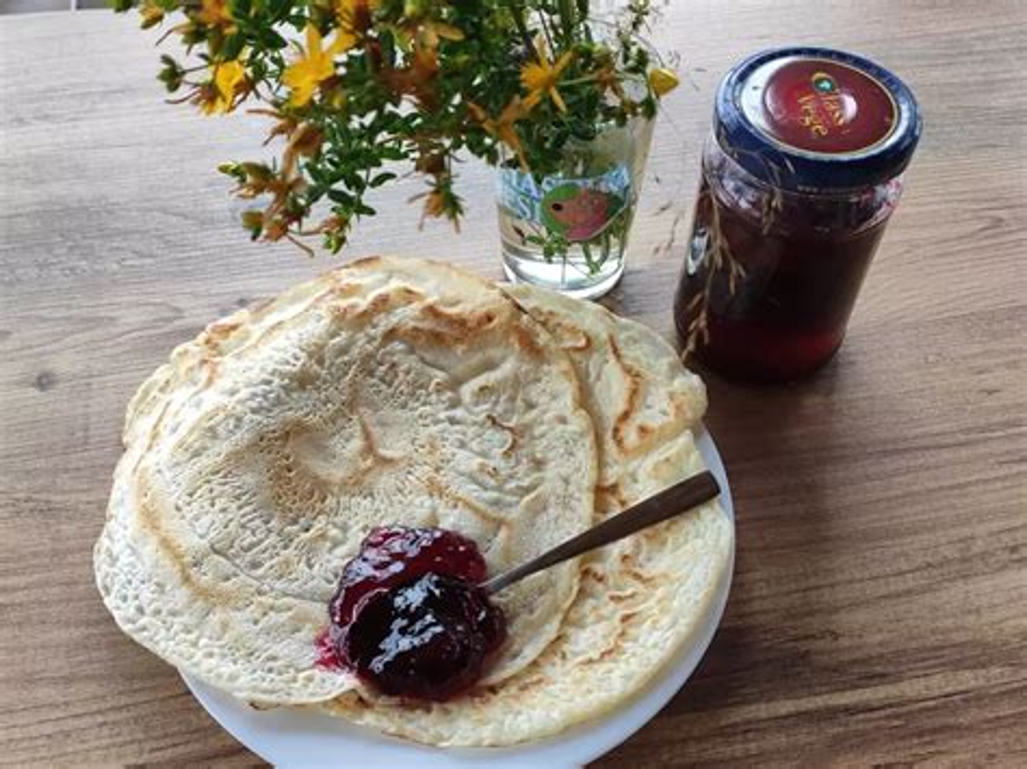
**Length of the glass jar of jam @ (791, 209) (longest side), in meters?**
about 0.123 m

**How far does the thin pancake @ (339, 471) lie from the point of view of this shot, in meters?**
about 0.640 m

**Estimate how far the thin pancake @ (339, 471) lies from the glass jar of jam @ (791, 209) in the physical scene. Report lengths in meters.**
about 0.188 m

